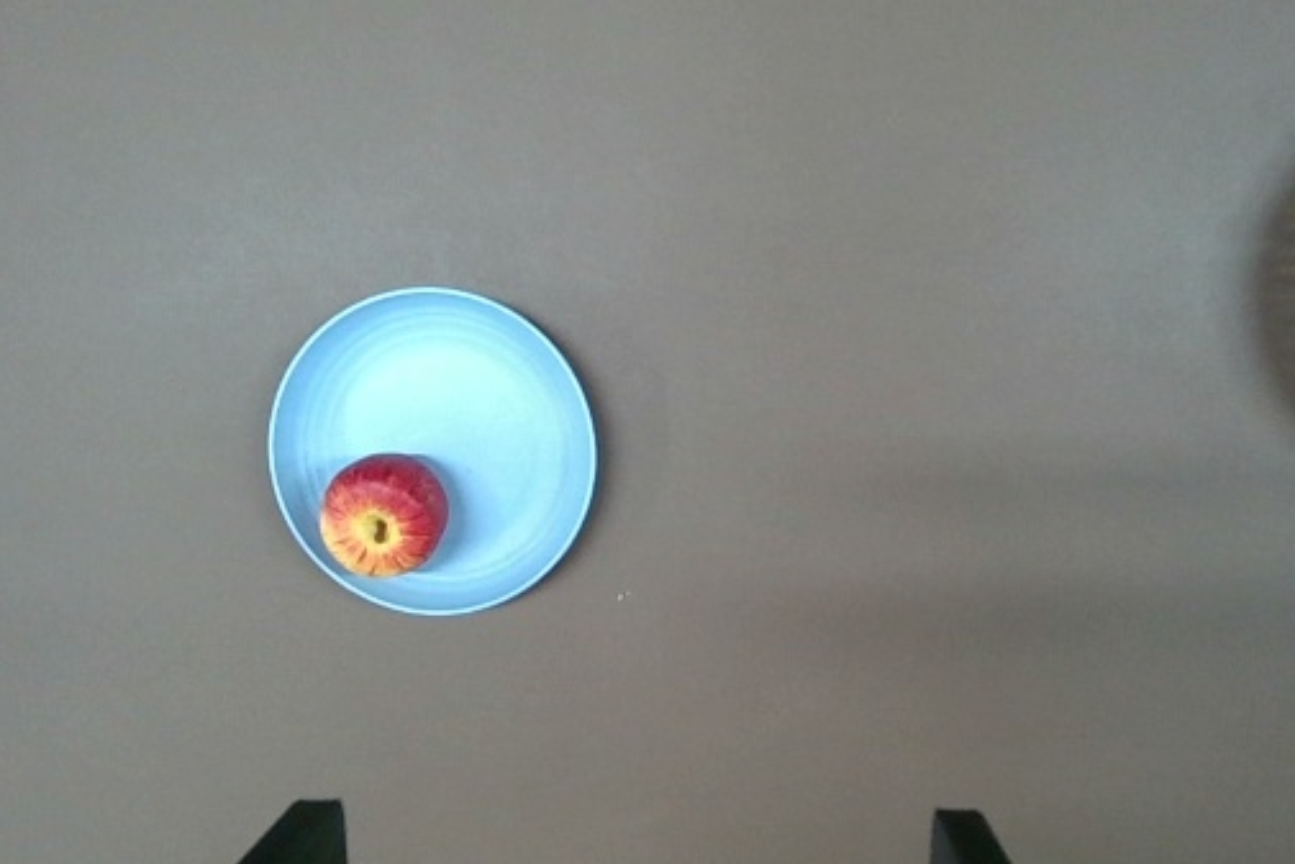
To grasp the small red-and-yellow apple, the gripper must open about 7.0 cm.
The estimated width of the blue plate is 19.8 cm.
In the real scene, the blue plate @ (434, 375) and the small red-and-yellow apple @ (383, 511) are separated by 9.5 cm, point to point.
